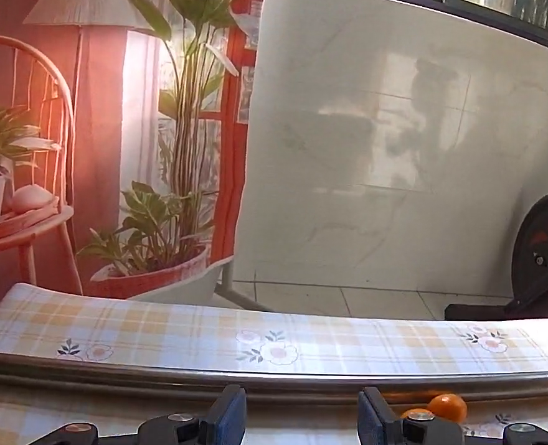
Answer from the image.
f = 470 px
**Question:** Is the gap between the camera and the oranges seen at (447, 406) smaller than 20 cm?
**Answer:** Nope.

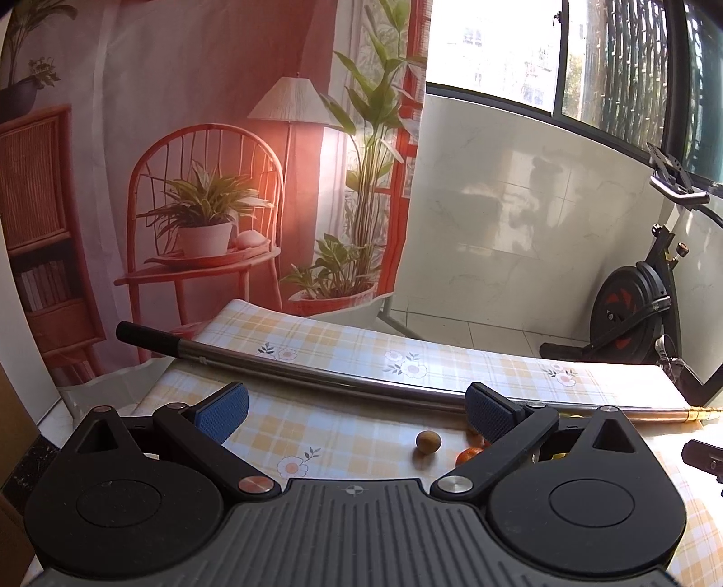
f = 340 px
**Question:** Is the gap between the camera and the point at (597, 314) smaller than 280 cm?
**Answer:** Yep.

